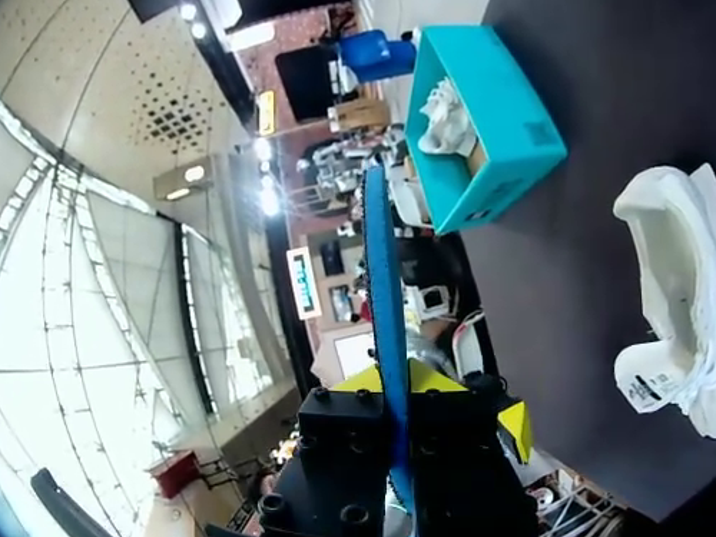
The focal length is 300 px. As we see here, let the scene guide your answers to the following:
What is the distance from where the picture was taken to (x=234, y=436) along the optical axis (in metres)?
5.183

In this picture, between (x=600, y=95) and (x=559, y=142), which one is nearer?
(x=600, y=95)

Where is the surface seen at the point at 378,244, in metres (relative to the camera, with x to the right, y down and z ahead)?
(0.006, -0.007, 0.090)

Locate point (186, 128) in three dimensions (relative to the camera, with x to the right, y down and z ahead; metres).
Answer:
(-3.947, -2.991, 5.427)

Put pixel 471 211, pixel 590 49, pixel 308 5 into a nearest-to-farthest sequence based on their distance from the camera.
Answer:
pixel 590 49, pixel 471 211, pixel 308 5

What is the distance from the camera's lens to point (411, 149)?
72.8 cm

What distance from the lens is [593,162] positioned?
0.292 metres

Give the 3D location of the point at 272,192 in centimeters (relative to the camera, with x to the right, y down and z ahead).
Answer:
(-203.0, -173.6, 672.8)

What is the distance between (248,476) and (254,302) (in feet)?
13.280

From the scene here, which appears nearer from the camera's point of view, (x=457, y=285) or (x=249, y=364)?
(x=457, y=285)

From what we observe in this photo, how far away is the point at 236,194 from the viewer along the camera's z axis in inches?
255.39

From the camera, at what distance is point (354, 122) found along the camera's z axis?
4.709m

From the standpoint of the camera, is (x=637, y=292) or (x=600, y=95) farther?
(x=637, y=292)

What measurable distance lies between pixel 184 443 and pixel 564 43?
6.283m

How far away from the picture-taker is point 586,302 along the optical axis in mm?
381

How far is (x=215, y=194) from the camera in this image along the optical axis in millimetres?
6187

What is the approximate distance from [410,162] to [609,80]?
12.437ft

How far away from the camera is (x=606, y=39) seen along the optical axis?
17.7cm

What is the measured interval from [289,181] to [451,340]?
5.995 metres

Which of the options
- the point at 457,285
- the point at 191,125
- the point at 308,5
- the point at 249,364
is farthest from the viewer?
the point at 249,364

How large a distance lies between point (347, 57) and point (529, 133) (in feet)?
9.276

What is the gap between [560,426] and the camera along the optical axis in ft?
1.658

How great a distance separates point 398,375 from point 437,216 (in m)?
0.655
